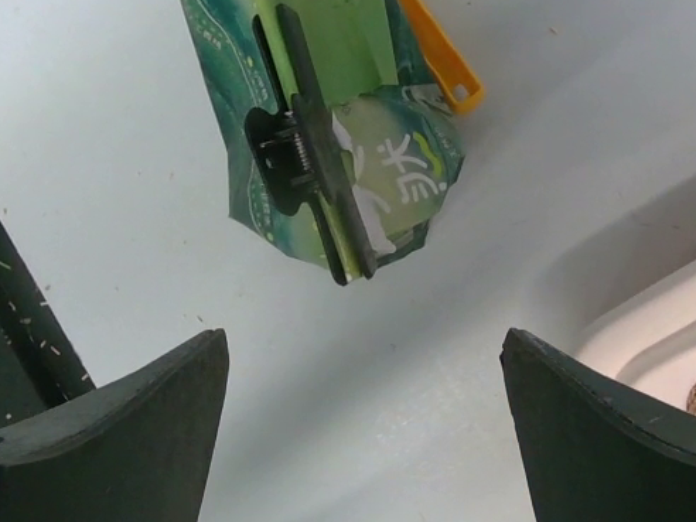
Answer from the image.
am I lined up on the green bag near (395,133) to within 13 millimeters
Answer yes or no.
no

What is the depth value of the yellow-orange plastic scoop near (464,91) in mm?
approximately 374 millimeters

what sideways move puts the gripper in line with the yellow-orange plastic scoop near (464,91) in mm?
right by 69 millimeters

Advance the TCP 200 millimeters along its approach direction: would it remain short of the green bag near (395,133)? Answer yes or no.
no

